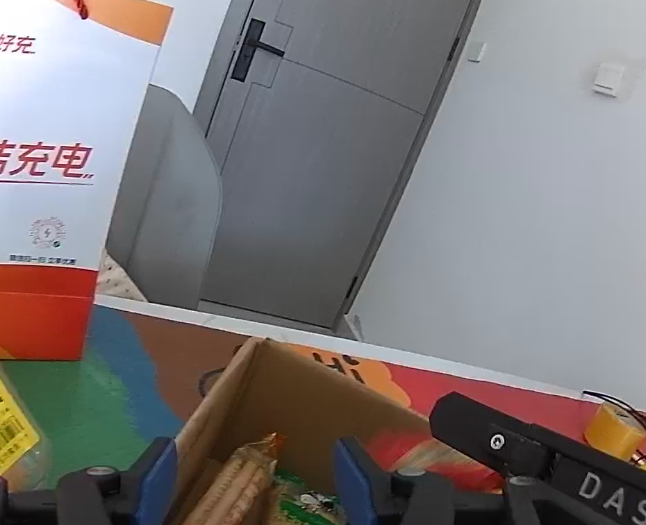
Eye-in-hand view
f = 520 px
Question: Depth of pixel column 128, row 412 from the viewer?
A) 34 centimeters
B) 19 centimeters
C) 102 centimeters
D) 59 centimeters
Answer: A) 34 centimeters

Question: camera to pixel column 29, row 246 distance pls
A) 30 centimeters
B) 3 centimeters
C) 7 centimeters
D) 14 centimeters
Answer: A) 30 centimeters

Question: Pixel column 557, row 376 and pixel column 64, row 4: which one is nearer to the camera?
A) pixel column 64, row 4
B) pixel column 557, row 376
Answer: A) pixel column 64, row 4

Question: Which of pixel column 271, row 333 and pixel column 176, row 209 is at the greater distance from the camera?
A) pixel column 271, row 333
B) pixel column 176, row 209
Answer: B) pixel column 176, row 209

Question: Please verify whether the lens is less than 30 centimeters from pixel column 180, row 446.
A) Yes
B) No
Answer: A) Yes

